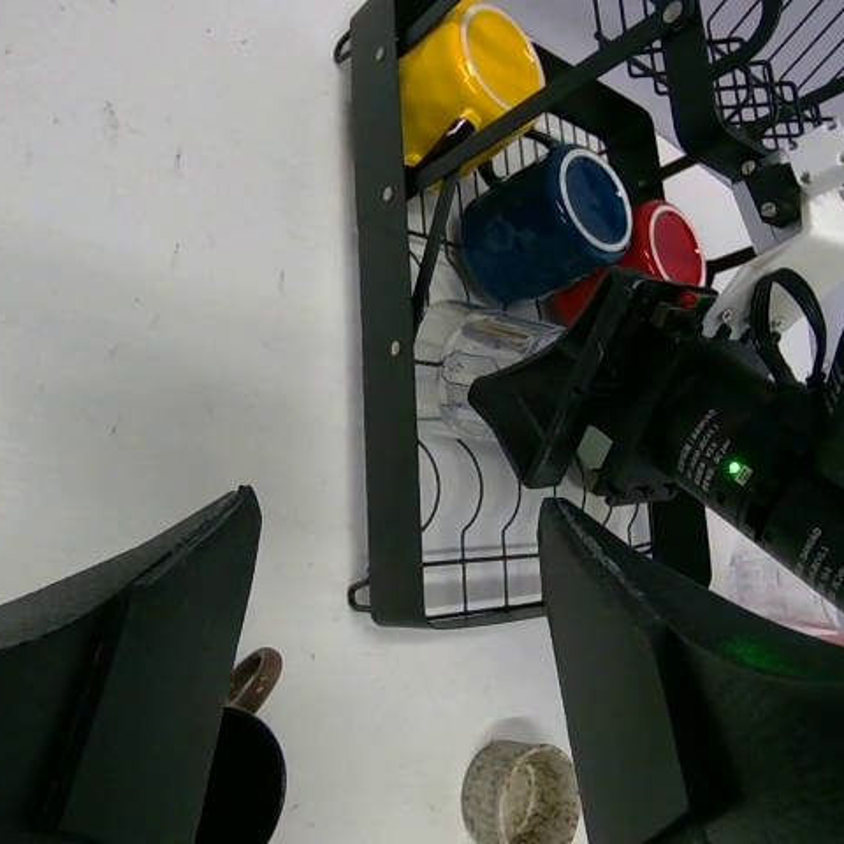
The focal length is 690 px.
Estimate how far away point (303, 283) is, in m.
0.42
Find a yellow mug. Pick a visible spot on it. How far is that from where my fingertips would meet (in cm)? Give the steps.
Where the fingertips would meet: pixel (397, 508), depth: about 14.9 cm
Yellow mug: pixel (472, 69), depth: about 38.6 cm
Forward = object depth - fingertip depth = 38.6 - 14.9 = 23.7 cm
Right of the fingertips: about 3.3 cm
Down from the fingertips: about -21.9 cm
Total distance = sqrt(forward^2 + right^2 + down^2) = sqrt(23.7^2 + 3.3^2 + (-21.9)^2) = 32.4 cm
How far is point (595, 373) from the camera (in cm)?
27.3
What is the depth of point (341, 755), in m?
0.39
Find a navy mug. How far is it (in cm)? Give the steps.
Pixel: (545, 227)
Edges: (468, 265), (623, 184)
Span in the image = sqrt((623 - 468)^2 + (265 - 184)^2) = 175 px
Real span: about 11.5 cm
Distance from the camera = focal length * real span / span in the image = 690 * 11.5 / 175 = 45.3 cm
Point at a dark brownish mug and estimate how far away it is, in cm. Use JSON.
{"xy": [245, 792], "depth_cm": 28.1}
